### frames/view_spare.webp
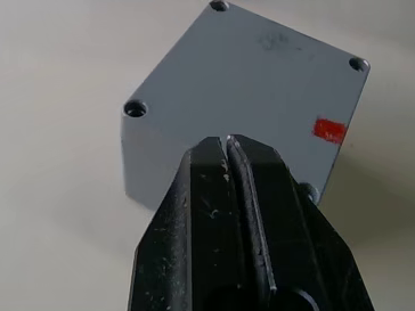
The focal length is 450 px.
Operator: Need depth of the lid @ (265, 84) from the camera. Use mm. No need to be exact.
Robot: It's 164mm away.
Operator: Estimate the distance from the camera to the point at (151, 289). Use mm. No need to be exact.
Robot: Depth: 62mm.
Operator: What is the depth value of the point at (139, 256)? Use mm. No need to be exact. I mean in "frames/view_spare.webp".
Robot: It's 67mm away.
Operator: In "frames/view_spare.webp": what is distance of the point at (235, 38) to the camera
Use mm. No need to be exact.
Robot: 176mm or so.
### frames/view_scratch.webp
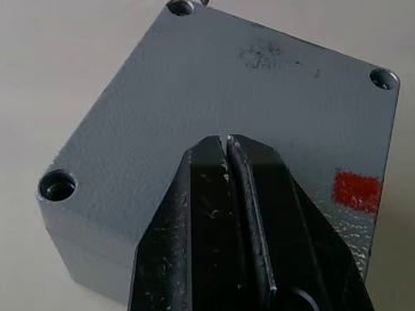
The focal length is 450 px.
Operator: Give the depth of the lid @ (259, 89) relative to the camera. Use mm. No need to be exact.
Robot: 120mm, roughly.
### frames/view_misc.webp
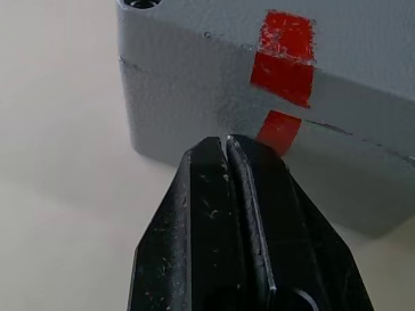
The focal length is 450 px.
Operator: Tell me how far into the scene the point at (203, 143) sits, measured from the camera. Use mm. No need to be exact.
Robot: 96mm from the camera.
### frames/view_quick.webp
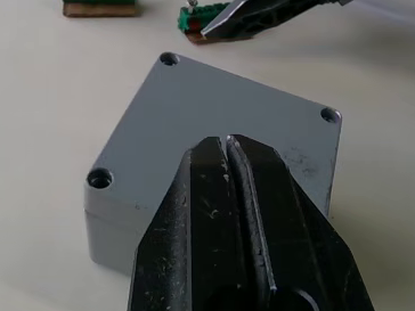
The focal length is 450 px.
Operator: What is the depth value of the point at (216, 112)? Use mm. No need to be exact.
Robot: Depth: 167mm.
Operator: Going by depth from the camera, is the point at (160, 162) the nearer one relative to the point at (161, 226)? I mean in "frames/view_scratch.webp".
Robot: no
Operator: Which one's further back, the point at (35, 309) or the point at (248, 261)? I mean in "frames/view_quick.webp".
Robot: The point at (35, 309) is the more distant one.
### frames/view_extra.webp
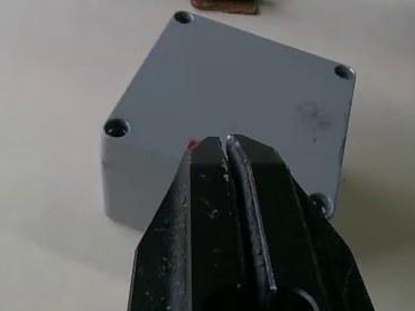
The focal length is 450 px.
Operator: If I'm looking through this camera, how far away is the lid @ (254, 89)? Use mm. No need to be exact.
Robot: 159mm from the camera.
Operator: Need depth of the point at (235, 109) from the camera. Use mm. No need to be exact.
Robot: Depth: 153mm.
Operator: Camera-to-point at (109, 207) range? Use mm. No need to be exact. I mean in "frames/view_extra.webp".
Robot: I'd estimate 174mm.
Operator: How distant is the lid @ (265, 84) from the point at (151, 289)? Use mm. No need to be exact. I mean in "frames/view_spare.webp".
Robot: approx 115mm
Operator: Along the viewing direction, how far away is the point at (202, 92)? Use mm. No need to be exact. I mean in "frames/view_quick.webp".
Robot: 172mm, roughly.
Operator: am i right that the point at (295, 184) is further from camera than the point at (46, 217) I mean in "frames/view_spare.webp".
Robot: no
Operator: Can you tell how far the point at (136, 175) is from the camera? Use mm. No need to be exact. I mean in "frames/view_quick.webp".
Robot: It's roughly 144mm from the lens.
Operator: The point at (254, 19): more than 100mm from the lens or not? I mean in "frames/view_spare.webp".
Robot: yes
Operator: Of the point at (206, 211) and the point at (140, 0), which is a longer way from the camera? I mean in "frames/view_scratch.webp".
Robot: The point at (140, 0) is the farther one.
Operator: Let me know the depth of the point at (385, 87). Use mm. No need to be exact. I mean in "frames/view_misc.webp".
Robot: Roughly 75mm from the viewpoint.
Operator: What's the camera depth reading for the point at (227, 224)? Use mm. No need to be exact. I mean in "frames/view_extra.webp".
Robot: The depth is 67mm.
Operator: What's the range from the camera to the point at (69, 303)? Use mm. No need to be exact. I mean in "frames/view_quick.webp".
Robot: 170mm, roughly.
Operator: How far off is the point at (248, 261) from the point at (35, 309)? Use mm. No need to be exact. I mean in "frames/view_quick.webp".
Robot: Looks like 130mm.
